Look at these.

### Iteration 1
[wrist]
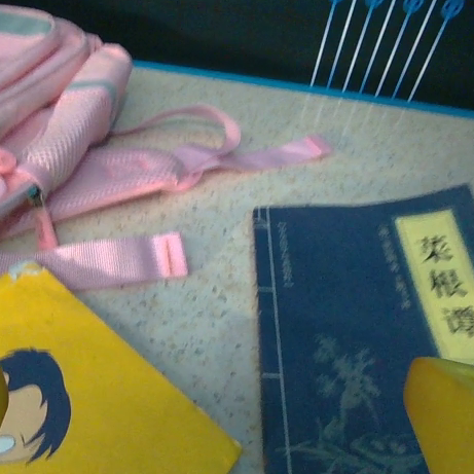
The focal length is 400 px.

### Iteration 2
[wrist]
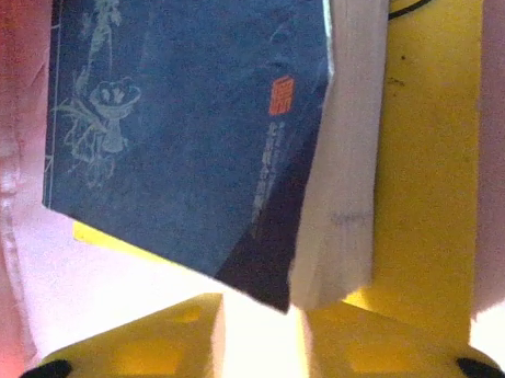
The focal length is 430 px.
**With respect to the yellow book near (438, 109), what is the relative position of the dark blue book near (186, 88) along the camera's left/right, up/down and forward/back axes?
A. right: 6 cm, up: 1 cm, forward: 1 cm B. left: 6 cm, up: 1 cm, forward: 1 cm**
B

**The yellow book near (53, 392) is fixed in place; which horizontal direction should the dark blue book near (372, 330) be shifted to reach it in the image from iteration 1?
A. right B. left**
B

